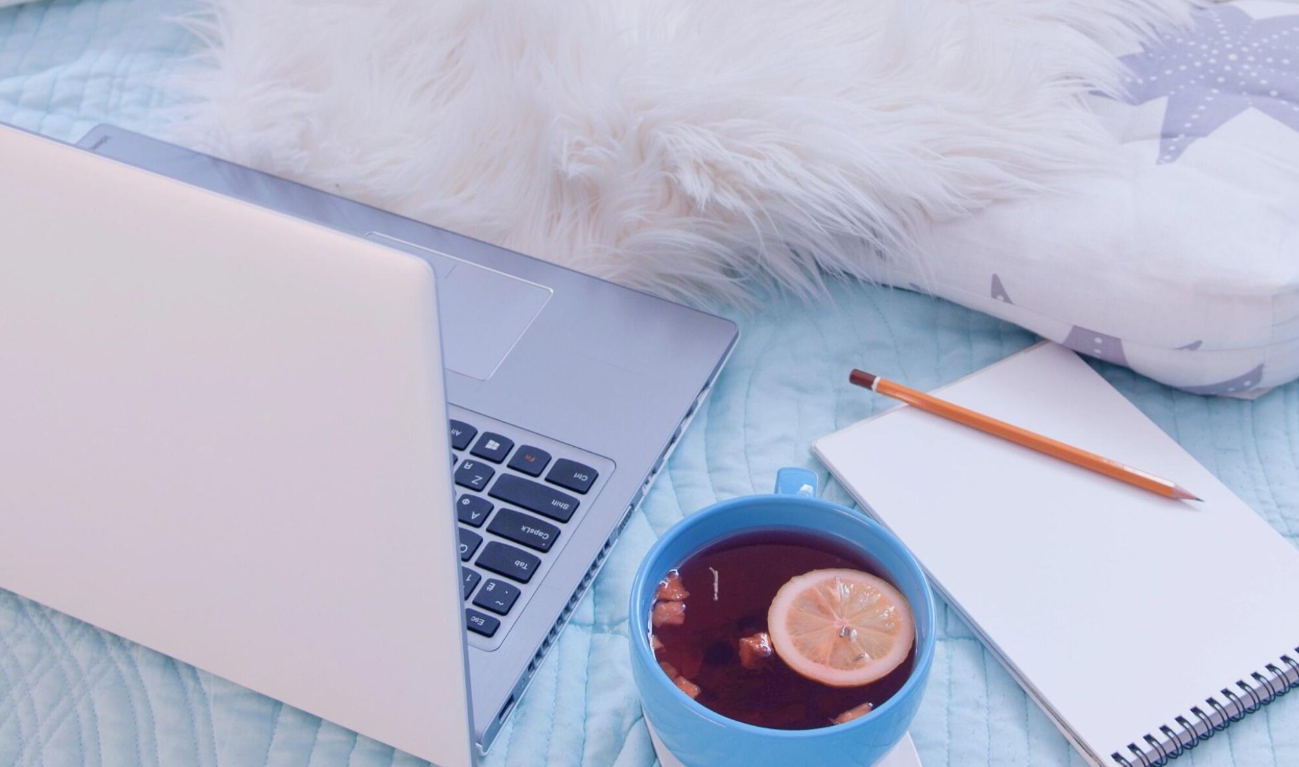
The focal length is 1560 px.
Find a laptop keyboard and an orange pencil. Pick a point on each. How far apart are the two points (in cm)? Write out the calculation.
Laptop keyboard: at (509, 515), depth ≈ 64.9 cm
Orange pencil: at (1020, 436), depth ≈ 69.4 cm
Difference across the image ≈ 22.5 cm
Depth difference = 69.4 - 64.9 = 4.5 cm
Distance = √(difference across the image² + depth difference²) = √(22.5² + 4.5²) = 22.9 cm
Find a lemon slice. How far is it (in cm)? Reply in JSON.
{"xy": [840, 627], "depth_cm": 56.7}
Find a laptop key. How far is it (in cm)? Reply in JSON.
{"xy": [534, 497], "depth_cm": 65.7}
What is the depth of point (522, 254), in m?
0.781
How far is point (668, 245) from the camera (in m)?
0.763
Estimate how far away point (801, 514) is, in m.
0.592
